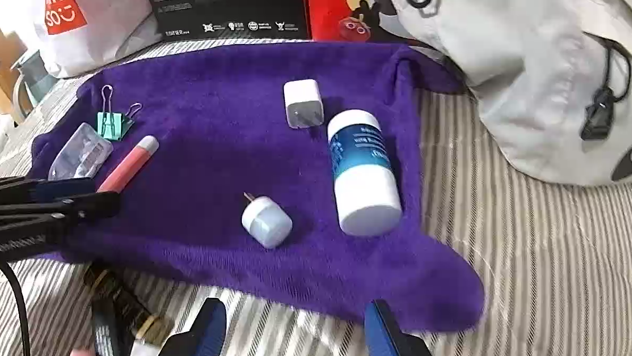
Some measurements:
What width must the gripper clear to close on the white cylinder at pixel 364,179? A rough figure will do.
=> 3 centimetres
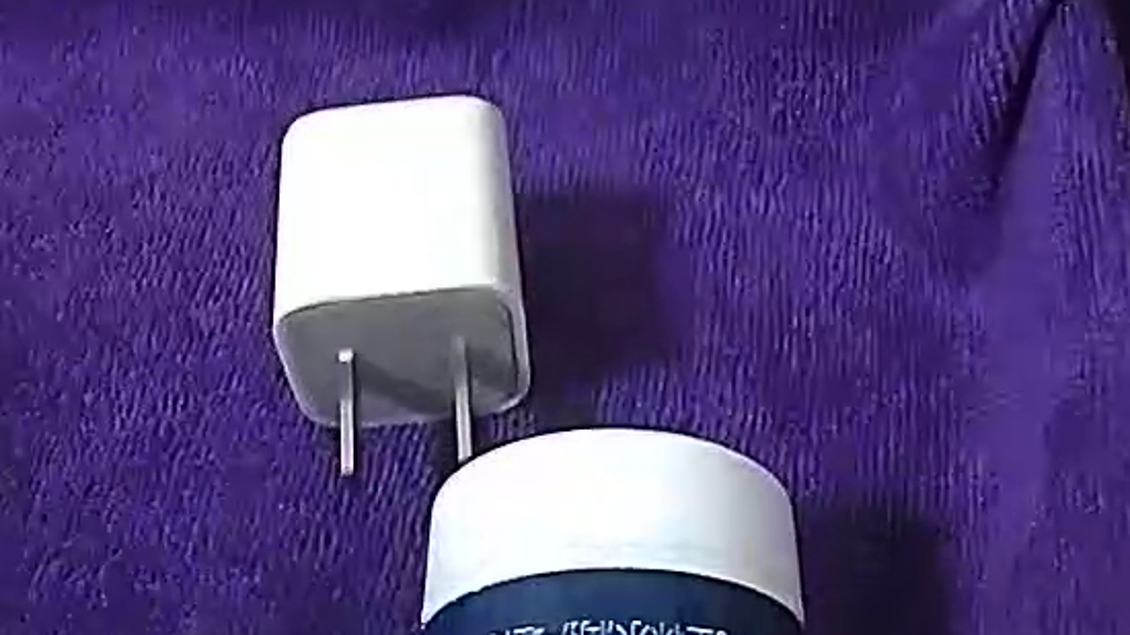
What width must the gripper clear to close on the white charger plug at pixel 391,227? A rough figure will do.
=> 3 centimetres
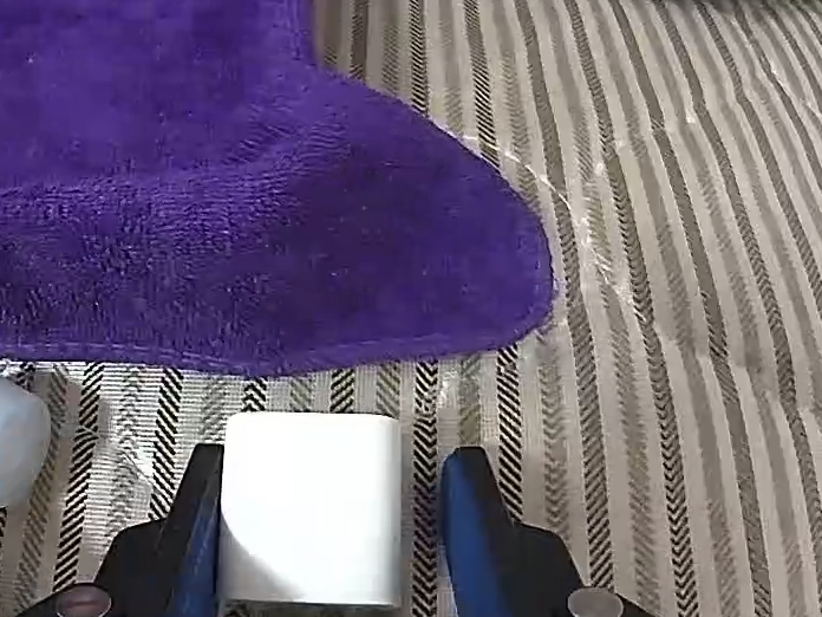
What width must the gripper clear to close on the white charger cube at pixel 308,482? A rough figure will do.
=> 3 centimetres
